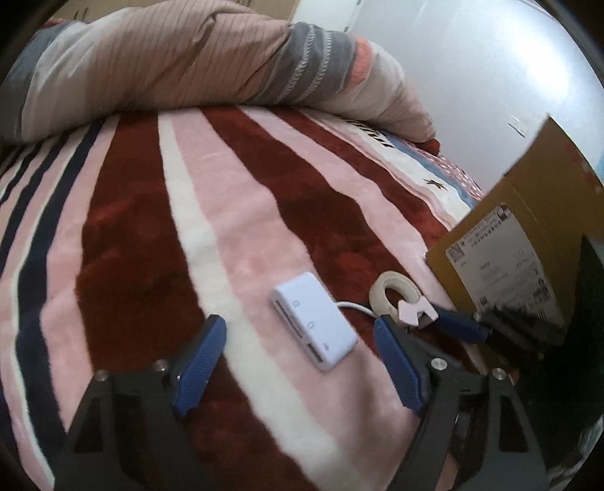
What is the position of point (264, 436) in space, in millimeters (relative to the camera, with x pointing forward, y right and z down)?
(83, -17, 84)

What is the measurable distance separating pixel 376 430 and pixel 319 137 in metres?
0.37

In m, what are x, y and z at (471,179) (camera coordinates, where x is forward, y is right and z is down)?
(0.603, 0.580, -0.259)

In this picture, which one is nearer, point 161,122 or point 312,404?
point 312,404

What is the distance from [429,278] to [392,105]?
1.584 ft

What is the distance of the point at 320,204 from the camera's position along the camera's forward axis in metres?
0.20

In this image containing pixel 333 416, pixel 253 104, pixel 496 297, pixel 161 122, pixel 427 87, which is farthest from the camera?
pixel 427 87

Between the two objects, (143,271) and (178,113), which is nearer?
(143,271)

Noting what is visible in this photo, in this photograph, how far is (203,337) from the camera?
89 mm

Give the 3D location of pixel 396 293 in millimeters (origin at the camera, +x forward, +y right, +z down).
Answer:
(160, 70, 28)

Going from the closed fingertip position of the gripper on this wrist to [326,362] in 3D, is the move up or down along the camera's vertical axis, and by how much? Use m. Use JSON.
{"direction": "down", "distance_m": 0.020}

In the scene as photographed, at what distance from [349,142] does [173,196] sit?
31.0 cm

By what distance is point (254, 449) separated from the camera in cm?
7.7

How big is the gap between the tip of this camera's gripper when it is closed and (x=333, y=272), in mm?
42

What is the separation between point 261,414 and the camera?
0.09 m

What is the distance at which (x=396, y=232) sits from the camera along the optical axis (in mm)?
208

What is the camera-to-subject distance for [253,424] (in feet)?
0.28

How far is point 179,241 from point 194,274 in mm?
27

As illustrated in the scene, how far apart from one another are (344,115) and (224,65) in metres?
0.32

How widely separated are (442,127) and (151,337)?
2.21 m

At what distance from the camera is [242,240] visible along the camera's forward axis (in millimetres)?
149

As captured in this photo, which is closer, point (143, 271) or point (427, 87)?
point (143, 271)

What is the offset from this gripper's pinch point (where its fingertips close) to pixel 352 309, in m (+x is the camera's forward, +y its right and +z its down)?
(0.014, 0.033, 0.000)

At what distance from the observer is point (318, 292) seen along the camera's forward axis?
12.9 cm

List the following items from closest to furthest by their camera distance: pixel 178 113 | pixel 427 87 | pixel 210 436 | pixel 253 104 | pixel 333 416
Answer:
pixel 210 436
pixel 333 416
pixel 178 113
pixel 253 104
pixel 427 87

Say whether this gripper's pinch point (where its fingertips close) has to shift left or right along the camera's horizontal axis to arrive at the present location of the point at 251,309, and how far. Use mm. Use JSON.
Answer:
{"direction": "left", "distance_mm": 27}

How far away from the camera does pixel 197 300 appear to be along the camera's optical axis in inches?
4.56
